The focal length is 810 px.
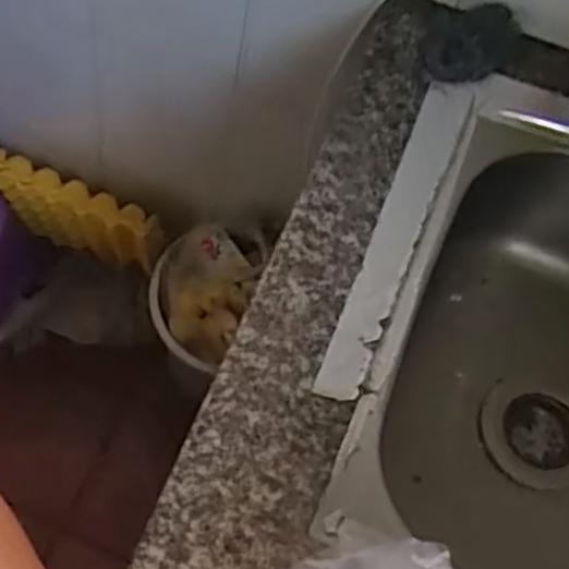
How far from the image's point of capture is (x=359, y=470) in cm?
59.4

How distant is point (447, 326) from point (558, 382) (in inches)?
4.52

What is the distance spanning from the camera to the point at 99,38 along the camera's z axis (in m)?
1.19

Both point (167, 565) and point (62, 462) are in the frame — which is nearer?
point (167, 565)

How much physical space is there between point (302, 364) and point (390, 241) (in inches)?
4.99

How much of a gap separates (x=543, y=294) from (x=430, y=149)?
0.693 ft

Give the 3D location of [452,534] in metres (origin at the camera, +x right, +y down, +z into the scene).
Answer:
(0.145, 0.222, 0.737)

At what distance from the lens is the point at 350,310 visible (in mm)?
639

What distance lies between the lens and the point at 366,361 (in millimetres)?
626

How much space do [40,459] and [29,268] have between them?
33.4 centimetres

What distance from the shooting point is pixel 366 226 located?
0.67 meters

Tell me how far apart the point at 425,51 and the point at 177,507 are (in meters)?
0.44

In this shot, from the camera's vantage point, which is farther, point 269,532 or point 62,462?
point 62,462

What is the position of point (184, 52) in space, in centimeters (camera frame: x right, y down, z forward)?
(-14.7, -33.1, 117.2)

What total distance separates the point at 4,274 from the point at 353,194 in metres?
0.86

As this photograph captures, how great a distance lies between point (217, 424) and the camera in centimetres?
58.6

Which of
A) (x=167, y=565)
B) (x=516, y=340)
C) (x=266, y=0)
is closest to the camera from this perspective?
(x=167, y=565)

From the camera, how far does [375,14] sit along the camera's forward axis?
0.80 metres

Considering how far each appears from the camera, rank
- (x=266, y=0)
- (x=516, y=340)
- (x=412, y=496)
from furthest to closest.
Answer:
(x=266, y=0) > (x=516, y=340) > (x=412, y=496)

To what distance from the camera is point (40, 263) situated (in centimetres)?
136.3

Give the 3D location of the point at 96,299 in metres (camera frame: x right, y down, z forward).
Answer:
(-0.321, 0.025, 1.345)

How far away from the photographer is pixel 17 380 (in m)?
1.30

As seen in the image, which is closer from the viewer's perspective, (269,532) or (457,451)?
(269,532)
